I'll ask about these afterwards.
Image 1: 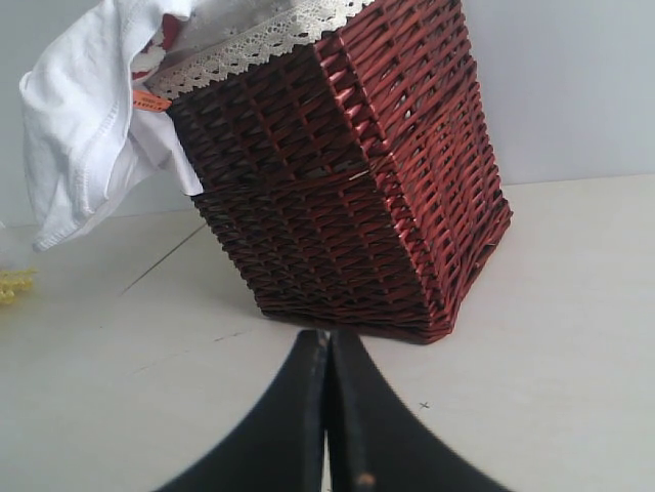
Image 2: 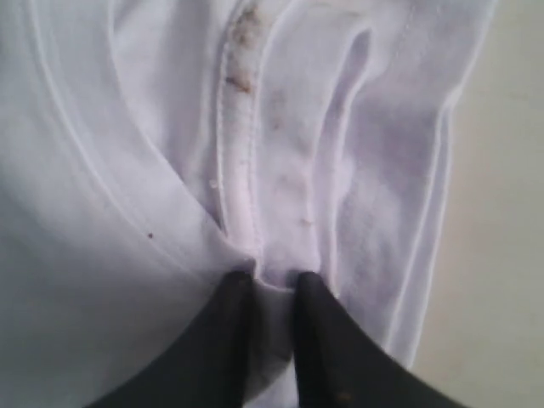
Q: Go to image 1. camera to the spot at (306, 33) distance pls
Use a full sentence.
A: The spot at (306, 33) has a depth from the camera of 0.375 m.
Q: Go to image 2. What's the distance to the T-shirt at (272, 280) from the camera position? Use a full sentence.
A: The distance from the camera to the T-shirt at (272, 280) is 0.107 m.
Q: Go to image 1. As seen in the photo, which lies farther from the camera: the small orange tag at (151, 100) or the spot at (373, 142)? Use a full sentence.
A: Of the two, the small orange tag at (151, 100) and the spot at (373, 142), the farther is the small orange tag at (151, 100).
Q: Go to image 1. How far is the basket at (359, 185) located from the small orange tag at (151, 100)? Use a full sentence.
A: The estimated distance from the small orange tag at (151, 100) to the basket at (359, 185) is 0.216 m.
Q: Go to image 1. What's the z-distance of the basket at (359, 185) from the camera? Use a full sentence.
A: Seen from the camera, the basket at (359, 185) lies at a depth of 0.436 m.
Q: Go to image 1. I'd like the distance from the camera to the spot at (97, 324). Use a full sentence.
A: From where the picture was taken, the spot at (97, 324) is about 0.859 m away.
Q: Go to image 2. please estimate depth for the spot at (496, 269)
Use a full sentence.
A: The spot at (496, 269) has a depth from the camera of 0.118 m.
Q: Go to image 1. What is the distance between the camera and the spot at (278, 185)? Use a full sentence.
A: Seen from the camera, the spot at (278, 185) lies at a depth of 0.487 m.
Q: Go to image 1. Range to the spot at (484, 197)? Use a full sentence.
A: Relative to the camera, the spot at (484, 197) sits at a depth of 0.576 m.
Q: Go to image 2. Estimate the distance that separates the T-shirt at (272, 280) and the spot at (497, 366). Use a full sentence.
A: The distance separating the T-shirt at (272, 280) and the spot at (497, 366) is roughly 0.071 m.
